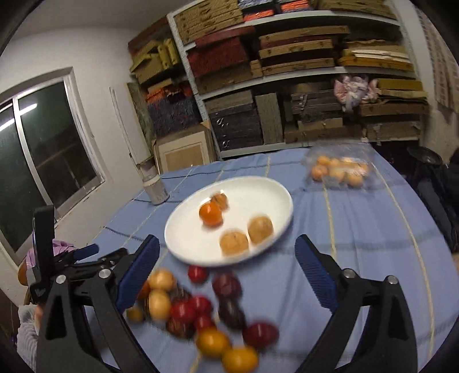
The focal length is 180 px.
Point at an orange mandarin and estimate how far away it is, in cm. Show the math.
Pixel: (210, 213)
Edges: (205, 203), (216, 225)
Size in pixels = sqrt((216 - 205)**2 + (225 - 203)**2) = 25 px
Physical size ~ 5.0 cm
Distance from the camera = focal length * physical size / size in pixels = 180 * 5.0 / 25 = 36.0 cm
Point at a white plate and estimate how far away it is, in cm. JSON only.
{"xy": [275, 201], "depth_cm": 35.0}
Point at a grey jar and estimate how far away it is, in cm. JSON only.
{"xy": [154, 187], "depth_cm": 51.2}
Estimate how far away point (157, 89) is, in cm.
145.0
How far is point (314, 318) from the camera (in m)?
0.150
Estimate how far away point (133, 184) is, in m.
1.481
